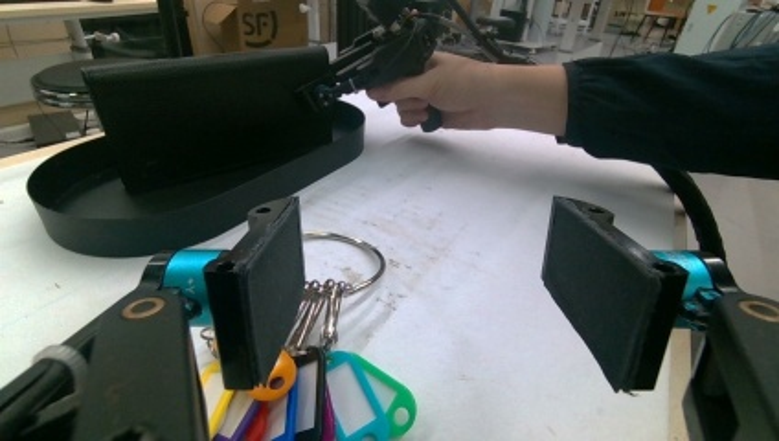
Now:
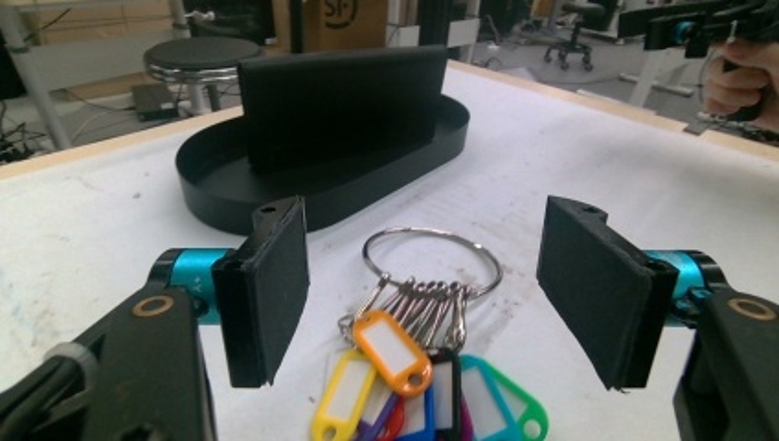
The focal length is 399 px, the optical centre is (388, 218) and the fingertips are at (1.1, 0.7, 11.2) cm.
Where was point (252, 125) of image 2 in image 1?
[115, 141]
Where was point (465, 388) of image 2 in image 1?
[332, 386]
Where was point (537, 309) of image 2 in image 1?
[421, 299]
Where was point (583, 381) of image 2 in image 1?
[460, 363]
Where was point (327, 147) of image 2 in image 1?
[212, 159]
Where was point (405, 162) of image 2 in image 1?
[293, 167]
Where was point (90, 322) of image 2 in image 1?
out of view
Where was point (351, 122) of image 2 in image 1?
[235, 130]
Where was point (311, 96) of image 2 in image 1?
[182, 105]
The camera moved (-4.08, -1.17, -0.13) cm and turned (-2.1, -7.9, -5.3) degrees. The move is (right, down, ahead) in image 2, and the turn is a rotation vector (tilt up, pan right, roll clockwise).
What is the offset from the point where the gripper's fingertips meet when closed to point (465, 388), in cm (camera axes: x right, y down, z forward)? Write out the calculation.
Same point in image 1: (332, 386)
Lens distortion: small
With the camera's turn undone = (332, 386) rotated by (2.1, 7.9, 5.3) degrees = (374, 364)
Shift in x = 374 - 465 = -91 px
Pixels from centre = 374 - 388 = -14 px
Depth = (focal length × move right - pixels from centre × move ahead) / shift = (399 × (-4.08) - (-14) × (-0.13)) / (-91) = (-1627.92 - 1.82) / (-91) = -1629.74 / (-91) = 17.9 cm
Right of the camera = (x - centre x) × depth / focal length = (465 - 388) × 17.9 / 399 = 3.5 cm
Down from the camera = (y - centre y) × depth / focal length = (388 - 218) × 17.9 / 399 = 7.6 cm
Offset = (right, down, depth) - fingertips = (3.5, 7.6, 17.9) - (1.1, 0.7, 11.2) = (2.4, 6.9, 6.7) cm
If I closed now, would that point be between the fingertips? no
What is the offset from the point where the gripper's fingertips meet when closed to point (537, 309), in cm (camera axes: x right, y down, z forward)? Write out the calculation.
Same point in image 1: (421, 299)
Lens distortion: small
With the camera's turn undone = (421, 299) rotated by (2.1, 7.9, 5.3) degrees = (470, 291)
Shift in x = 470 - 537 = -67 px
Pixels from centre = 470 - 388 = 82 px
Depth = (focal length × move right - pixels from centre × move ahead) / shift = (399 × (-4.08) - 82 × (-0.13)) / (-67) = (-1627.92 - (-10.66)) / (-67) = -1617.26 / (-67) = 24.1 cm
Right of the camera = (x - centre x) × depth / focal length = (537 - 388) × 24.1 / 399 = 9.0 cm
Down from the camera = (y - centre y) × depth / focal length = (309 - 218) × 24.1 / 399 = 5.5 cm
Offset = (right, down, depth) - fingertips = (9.0, 5.5, 24.1) - (1.1, 0.7, 11.2) = (7.9, 4.8, 12.9) cm
If I closed now, would that point be between the fingertips? no
